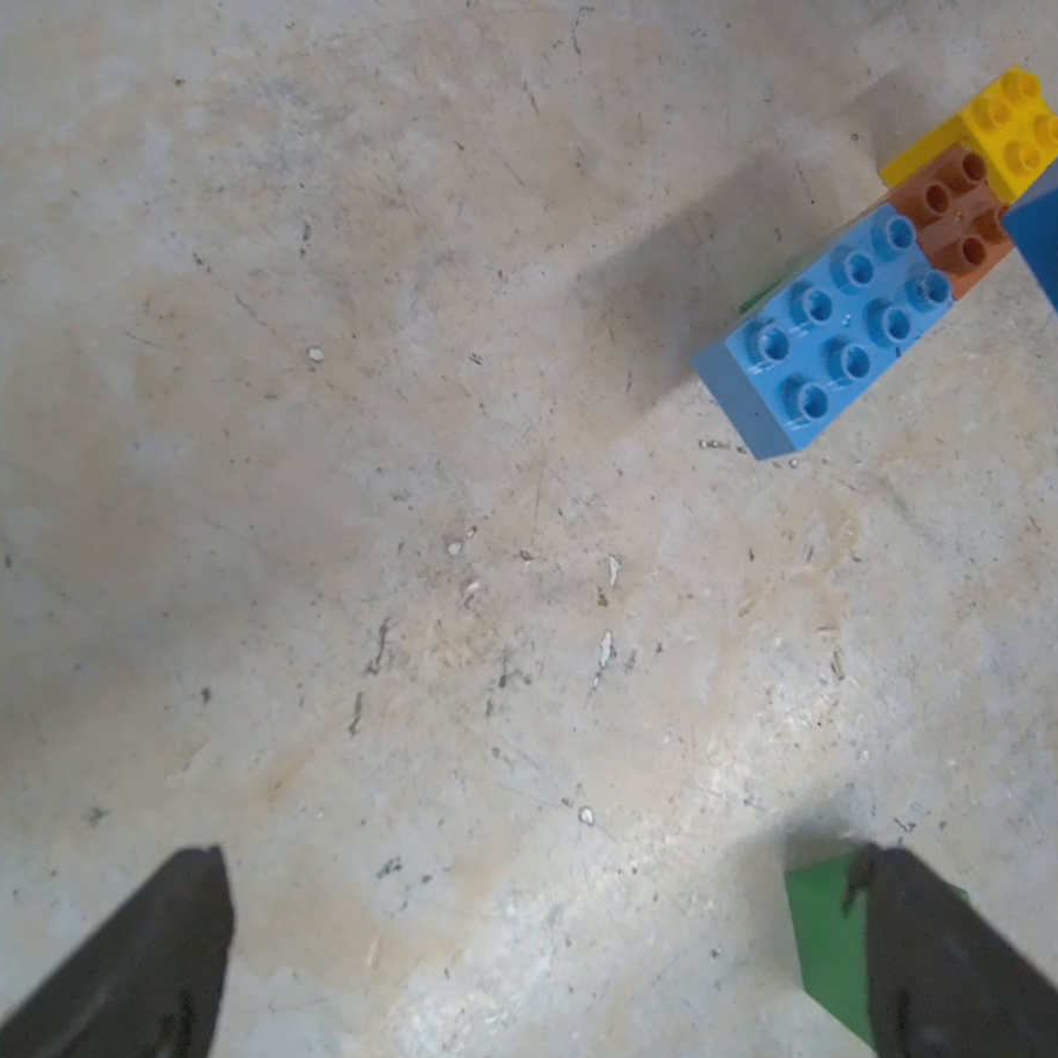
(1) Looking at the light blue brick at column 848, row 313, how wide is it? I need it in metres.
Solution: approx. 0.031 metres
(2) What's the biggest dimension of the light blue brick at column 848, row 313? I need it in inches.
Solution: approx. 2.6 inches
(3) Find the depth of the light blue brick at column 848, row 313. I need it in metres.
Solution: approx. 0.195 metres
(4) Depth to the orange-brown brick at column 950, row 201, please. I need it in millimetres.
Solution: approx. 204 millimetres
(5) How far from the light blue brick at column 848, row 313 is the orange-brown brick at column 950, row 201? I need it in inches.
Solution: approx. 1.7 inches
